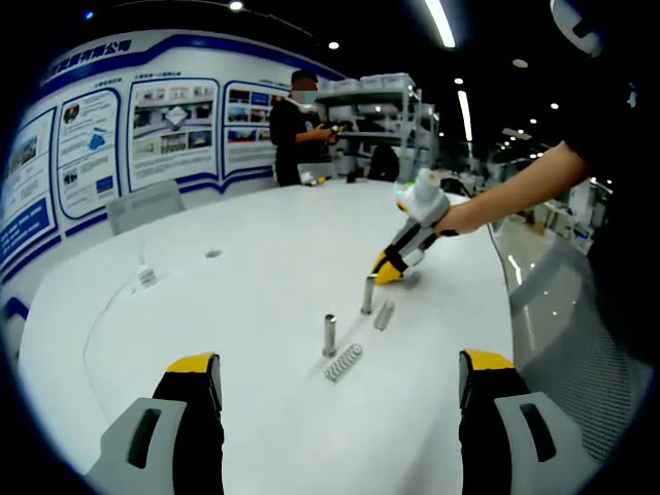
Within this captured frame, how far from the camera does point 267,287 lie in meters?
0.35

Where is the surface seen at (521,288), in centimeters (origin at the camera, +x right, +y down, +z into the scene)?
(36.5, 6.9, 31.0)

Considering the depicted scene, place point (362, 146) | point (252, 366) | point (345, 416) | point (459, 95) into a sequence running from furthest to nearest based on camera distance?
1. point (459, 95)
2. point (362, 146)
3. point (252, 366)
4. point (345, 416)

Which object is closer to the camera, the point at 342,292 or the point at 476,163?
the point at 342,292

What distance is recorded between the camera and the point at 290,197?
1.03 meters

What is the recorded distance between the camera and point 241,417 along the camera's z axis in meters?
0.15

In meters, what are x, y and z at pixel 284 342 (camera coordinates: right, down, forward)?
(-0.065, 0.112, 0.251)

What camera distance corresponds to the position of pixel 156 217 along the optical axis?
0.75 m

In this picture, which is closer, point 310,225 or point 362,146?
point 310,225

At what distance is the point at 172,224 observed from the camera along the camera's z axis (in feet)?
2.16

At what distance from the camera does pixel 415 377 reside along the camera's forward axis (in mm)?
205

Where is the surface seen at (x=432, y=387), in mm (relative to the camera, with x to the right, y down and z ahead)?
(107, 148, 191)

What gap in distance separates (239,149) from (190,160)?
23.48 inches

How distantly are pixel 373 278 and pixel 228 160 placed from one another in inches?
90.60

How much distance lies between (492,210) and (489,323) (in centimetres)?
17.8

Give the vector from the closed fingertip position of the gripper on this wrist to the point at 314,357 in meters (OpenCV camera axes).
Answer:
(-0.029, 0.063, 0.118)

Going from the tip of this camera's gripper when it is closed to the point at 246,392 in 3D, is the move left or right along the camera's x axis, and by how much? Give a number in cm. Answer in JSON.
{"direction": "left", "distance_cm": 9.6}

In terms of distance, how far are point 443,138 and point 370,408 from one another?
550.8 cm

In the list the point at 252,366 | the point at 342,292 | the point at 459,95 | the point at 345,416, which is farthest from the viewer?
the point at 459,95

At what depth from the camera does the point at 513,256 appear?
2.09 metres

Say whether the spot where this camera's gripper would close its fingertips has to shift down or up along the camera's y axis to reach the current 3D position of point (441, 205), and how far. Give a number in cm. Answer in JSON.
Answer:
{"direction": "up", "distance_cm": 13.1}

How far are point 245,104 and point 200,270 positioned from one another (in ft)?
7.67

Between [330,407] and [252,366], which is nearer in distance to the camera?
[330,407]

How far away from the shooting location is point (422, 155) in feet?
10.15

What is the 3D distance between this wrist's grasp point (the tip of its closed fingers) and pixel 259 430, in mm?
133

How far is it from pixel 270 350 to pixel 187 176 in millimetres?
2131

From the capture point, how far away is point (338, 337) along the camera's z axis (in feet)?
0.86
